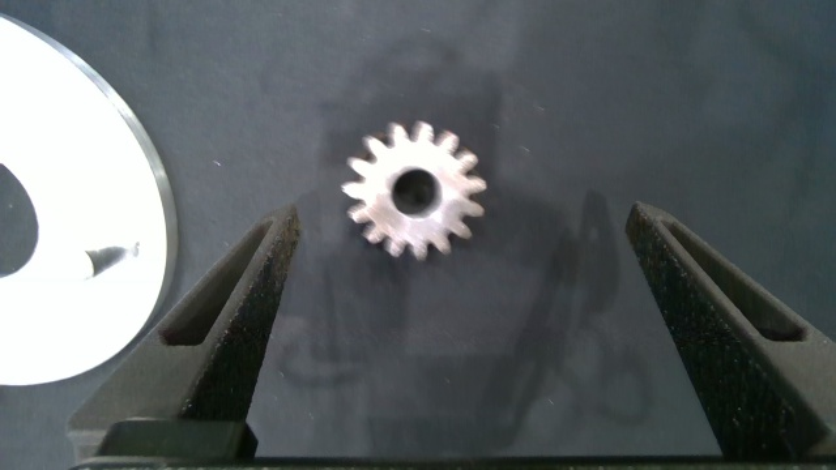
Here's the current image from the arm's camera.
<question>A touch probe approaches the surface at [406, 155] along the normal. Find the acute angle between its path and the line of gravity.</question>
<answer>7 degrees</answer>
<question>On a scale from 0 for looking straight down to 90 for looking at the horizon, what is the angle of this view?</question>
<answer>16 degrees</answer>
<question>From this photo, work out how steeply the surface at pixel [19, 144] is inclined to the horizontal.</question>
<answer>1 degree</answer>
